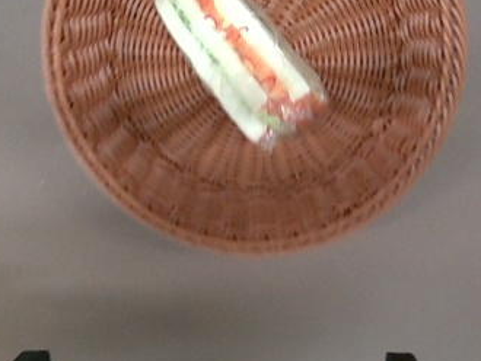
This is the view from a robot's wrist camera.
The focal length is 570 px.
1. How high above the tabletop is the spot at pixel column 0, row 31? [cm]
0.0 cm.
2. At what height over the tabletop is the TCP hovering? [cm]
31.5 cm.
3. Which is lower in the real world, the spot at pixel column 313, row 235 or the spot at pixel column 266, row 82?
The spot at pixel column 313, row 235.
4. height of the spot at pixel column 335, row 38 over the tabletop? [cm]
1.9 cm.
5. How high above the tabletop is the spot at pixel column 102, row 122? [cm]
3.3 cm.
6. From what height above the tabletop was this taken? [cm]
45.1 cm.
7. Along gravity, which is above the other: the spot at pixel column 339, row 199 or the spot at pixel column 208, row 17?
The spot at pixel column 208, row 17.
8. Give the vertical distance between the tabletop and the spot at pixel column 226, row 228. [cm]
4.4 cm.
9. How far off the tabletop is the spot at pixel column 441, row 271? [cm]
0.0 cm.
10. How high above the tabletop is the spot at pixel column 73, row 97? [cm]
4.7 cm.
